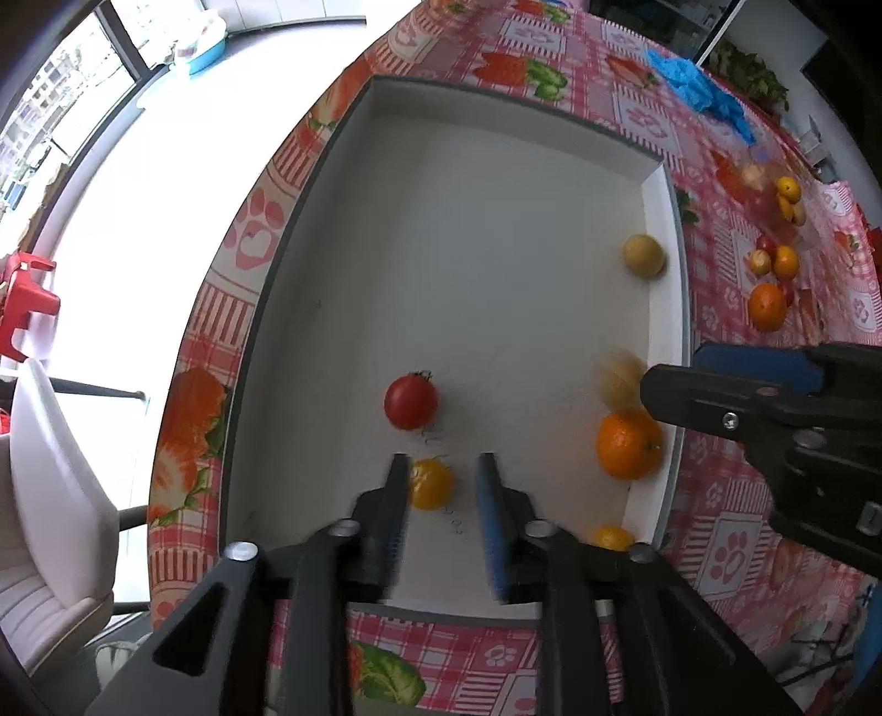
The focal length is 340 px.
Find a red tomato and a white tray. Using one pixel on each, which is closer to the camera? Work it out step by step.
Red tomato: at (412, 396), depth ≈ 14.7 cm
White tray: at (457, 232), depth ≈ 18.1 cm
Depths: 14.7 < 18.1
Closer to the camera: red tomato
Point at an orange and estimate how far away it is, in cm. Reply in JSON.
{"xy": [629, 438], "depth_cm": 14.5}
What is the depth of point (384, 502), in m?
0.087
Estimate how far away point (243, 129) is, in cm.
19.3
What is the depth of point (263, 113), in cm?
19.5
